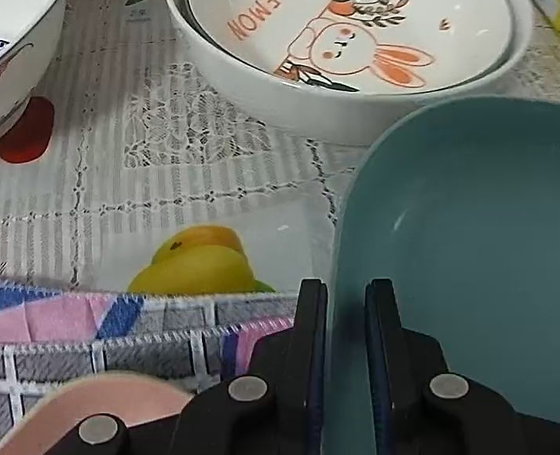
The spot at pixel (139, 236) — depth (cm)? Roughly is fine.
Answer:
22 centimeters
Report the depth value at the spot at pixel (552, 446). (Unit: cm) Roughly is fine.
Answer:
6 centimeters
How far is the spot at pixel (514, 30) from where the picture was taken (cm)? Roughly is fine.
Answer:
22 centimeters
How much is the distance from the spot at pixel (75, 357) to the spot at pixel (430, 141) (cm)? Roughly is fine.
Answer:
16 centimeters
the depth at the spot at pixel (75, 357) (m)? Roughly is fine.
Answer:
0.18 meters
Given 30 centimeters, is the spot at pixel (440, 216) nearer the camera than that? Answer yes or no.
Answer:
yes
